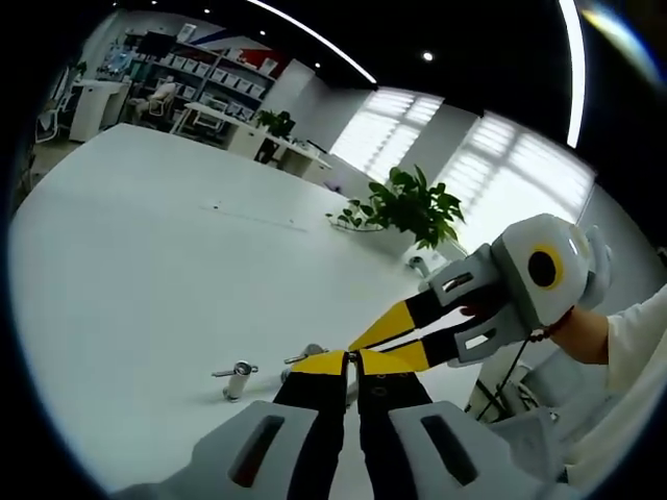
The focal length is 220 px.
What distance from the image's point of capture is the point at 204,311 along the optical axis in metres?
0.215

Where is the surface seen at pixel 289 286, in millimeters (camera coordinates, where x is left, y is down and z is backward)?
(99, 55, -354)

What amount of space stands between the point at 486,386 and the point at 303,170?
3.726m

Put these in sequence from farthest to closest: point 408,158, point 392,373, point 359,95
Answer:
1. point 359,95
2. point 408,158
3. point 392,373

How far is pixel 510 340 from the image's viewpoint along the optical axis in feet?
0.383

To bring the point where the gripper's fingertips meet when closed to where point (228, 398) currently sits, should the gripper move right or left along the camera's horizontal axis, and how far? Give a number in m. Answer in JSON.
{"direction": "left", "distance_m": 0.117}

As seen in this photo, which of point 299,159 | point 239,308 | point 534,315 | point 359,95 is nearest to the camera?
point 534,315

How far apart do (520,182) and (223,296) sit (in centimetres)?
273.9

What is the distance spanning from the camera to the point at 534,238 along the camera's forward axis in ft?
0.314

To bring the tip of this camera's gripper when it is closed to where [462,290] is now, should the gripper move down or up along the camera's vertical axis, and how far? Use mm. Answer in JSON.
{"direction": "up", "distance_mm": 33}

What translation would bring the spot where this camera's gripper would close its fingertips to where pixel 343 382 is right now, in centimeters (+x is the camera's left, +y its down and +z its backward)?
(0.6, -0.5, 3.6)

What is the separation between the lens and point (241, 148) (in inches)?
91.04

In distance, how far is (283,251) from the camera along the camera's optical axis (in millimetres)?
437

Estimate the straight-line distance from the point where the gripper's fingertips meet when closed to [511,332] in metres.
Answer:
0.113

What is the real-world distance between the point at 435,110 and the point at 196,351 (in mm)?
3659

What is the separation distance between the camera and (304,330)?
0.293 m

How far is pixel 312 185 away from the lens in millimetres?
1140

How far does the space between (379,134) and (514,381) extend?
12.461 feet

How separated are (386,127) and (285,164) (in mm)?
1866

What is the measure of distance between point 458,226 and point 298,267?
232.5 cm

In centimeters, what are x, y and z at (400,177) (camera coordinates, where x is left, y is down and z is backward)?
(-20.6, -30.2, -82.0)

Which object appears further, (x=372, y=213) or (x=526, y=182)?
(x=526, y=182)

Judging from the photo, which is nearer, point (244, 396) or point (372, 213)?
point (244, 396)

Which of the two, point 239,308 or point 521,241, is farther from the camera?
point 239,308

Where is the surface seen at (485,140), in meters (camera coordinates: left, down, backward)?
(-1.722, -1.438, -2.118)

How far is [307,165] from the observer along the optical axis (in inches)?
120.98

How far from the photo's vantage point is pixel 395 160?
119.49 inches
